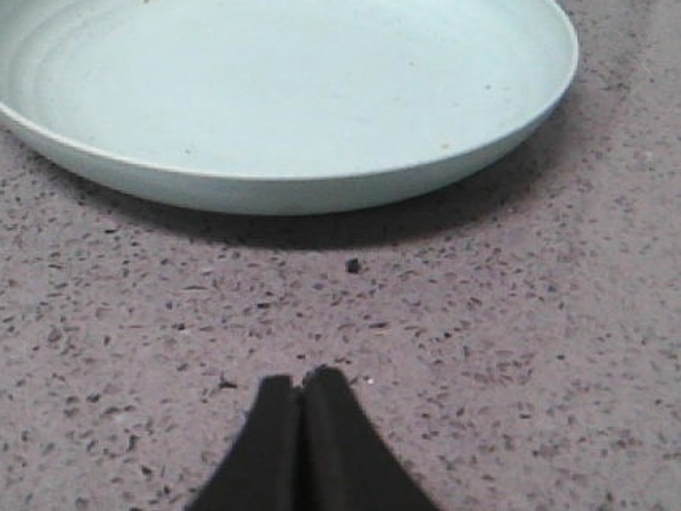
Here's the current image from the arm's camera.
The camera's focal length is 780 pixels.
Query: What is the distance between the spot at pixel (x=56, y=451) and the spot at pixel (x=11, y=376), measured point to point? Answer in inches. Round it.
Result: 1 in
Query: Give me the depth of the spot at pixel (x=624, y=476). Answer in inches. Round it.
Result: 6 in
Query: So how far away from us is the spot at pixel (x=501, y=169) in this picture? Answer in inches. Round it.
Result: 10 in
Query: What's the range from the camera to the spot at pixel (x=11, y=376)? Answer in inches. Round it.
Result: 7 in
